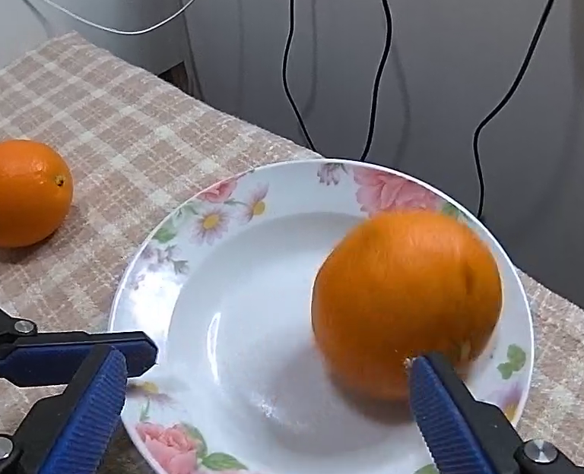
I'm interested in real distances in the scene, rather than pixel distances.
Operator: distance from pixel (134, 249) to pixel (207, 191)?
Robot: About 0.058 m
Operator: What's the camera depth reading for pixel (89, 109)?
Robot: About 0.340 m
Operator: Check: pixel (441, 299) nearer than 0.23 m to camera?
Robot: Yes
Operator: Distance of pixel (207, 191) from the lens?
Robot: About 0.228 m
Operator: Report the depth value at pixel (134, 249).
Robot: About 0.250 m
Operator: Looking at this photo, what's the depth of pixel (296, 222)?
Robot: About 0.236 m
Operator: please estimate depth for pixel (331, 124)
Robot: About 0.523 m
